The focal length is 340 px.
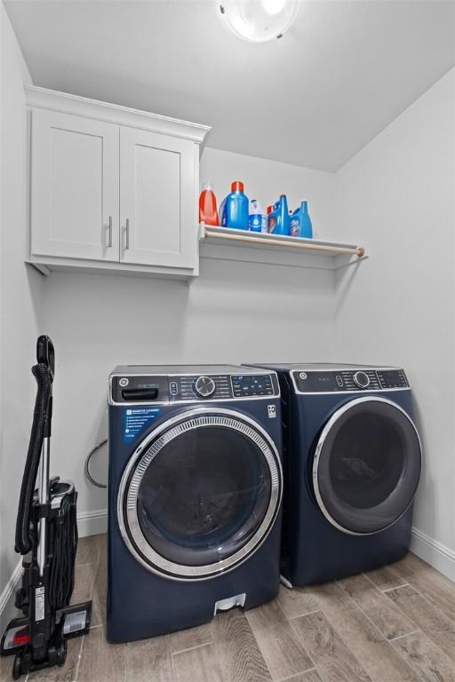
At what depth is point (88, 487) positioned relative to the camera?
78.3 inches

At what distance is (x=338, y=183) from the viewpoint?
101 inches

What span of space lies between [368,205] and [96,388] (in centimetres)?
210

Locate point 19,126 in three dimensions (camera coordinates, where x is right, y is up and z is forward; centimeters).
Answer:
(-93, 96, 150)

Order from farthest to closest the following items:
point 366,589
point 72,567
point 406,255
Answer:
1. point 406,255
2. point 366,589
3. point 72,567

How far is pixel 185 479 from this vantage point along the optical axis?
1279 millimetres

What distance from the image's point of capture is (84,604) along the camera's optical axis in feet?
4.40

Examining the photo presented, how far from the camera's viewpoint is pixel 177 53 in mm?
1578

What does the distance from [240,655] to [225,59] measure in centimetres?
249

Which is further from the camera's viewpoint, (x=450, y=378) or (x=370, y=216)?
(x=370, y=216)

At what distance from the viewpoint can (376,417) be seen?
1586mm

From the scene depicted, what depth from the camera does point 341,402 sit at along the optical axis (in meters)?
1.52

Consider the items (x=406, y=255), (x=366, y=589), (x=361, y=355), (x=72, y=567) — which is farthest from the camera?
(x=361, y=355)

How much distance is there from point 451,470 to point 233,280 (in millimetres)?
1640

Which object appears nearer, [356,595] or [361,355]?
[356,595]

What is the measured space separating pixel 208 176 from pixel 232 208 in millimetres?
437

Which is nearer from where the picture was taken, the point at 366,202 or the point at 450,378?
the point at 450,378

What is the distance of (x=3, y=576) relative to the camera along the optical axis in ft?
4.29

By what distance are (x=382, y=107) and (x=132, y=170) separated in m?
1.47

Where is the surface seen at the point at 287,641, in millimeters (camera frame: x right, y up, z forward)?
(220, -1101, 1229)

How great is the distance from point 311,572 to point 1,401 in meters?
1.49

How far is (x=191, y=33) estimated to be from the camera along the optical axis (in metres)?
1.48

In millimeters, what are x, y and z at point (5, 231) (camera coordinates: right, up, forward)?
(-882, 436, 1335)
